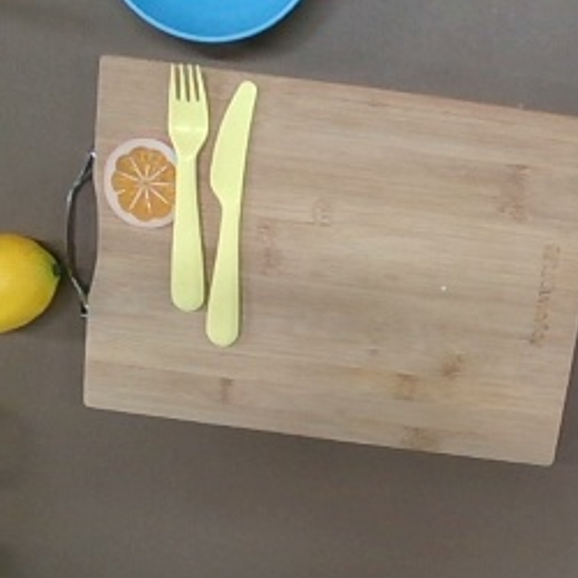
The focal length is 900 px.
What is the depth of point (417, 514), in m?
0.65
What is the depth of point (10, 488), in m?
0.65
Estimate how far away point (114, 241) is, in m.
0.59
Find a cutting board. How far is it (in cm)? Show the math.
Position in the image: (357, 262)
Edges: (311, 435), (357, 86)
Size in pixels = √((357 - 311)² + (435 - 86)²) = 352 px
True size ≈ 23.8 cm
Depth = focal length × true size / size in pixels = 900 × 23.8 / 352 = 60.9 cm
